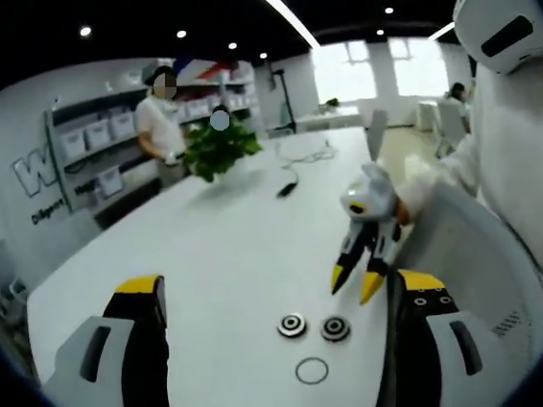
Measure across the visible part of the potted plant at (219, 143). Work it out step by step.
Actual size ≈ 29.3 cm
Edge pixels: (188, 164), (246, 127)
Size in pixels = √((246 - 188)² + (164 - 127)²) = 69 px
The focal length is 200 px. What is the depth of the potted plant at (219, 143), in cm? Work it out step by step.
Distance = focal length × actual size / size in pixels = 200 × 29.3 / 69 = 84.9 cm
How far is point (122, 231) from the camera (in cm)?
71.1
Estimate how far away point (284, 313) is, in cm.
29.2
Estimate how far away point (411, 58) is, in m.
3.62
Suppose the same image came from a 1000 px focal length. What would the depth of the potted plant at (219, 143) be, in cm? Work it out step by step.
Distance = focal length × actual size / size in pixels = 1000 × 29.3 / 69 = 424.6 cm
